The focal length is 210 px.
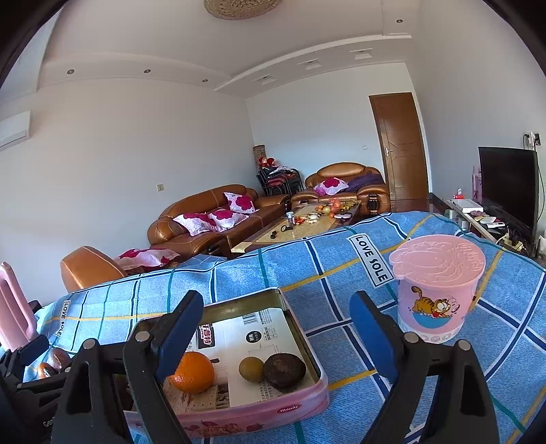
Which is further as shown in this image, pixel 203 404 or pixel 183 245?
pixel 183 245

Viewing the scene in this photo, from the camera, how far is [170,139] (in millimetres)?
2505

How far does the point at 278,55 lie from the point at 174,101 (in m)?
1.823

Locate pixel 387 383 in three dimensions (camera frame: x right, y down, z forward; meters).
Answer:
(0.097, 0.127, 0.128)

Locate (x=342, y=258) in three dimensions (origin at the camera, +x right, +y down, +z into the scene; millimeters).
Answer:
(96, 34, 289)

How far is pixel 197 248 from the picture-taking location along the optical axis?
6.019 feet

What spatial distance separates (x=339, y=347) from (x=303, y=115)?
14.333 feet

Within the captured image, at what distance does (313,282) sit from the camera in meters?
0.279

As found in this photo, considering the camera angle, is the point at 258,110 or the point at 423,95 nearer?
the point at 423,95

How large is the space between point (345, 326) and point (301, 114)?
4.359 metres

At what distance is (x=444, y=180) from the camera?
2.478 metres

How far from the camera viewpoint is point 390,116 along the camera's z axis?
3032mm

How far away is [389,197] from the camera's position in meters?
2.697

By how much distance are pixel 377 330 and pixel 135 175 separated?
277.1 centimetres

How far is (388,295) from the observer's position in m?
0.235

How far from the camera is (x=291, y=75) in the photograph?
10.526 feet
